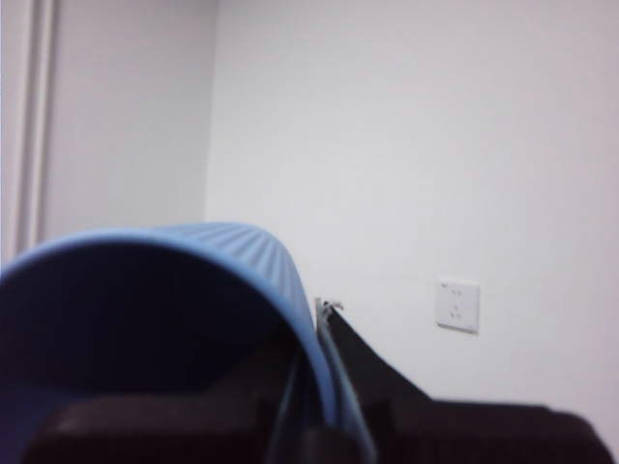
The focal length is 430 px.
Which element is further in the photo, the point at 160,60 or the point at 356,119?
the point at 160,60

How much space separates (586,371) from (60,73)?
1.451m

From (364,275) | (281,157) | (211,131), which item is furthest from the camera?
(211,131)

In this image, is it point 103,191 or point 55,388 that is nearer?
point 55,388

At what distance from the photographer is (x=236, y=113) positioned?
142.3 cm

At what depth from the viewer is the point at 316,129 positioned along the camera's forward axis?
119.2cm

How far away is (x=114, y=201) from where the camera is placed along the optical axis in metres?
1.387

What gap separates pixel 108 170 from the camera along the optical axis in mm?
1364

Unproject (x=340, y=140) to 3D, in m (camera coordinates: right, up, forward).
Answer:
(0.062, 0.234, 1.133)

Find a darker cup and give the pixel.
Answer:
[193,262]

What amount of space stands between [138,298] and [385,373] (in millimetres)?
107

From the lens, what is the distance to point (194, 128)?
149.9 cm

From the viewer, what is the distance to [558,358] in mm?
761

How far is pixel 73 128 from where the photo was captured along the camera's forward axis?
1.289 m

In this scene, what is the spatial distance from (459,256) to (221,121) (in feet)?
3.097

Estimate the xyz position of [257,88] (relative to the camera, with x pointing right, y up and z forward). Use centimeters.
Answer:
(-18.6, 44.5, 136.6)

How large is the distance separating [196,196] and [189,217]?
3.13 inches

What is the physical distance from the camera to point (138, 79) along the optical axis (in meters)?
1.366
